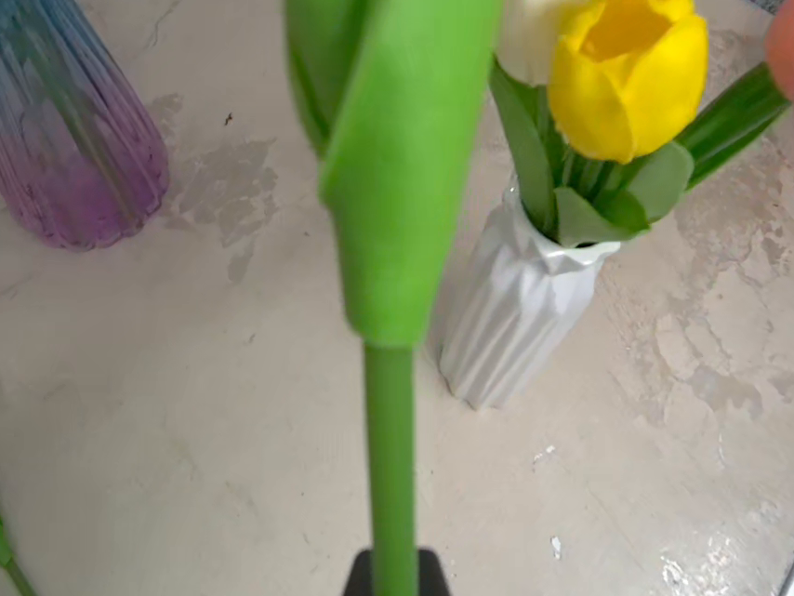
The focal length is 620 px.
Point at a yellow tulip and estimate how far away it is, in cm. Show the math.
Position in the image: (629, 59)
Opposite edges: (576, 11), (681, 128)
Apparent size = √((681 - 576)² + (128 - 11)²) = 157 px
True size ≈ 3.2 cm
Depth = focal length × true size / apparent size = 620 × 3.2 / 157 = 12.6 cm
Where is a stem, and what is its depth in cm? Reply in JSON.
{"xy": [388, 361], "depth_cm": 5.8}
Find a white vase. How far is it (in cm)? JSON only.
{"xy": [518, 303], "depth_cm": 27.9}
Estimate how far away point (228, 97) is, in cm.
51.3
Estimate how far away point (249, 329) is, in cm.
41.6
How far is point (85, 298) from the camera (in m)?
0.418
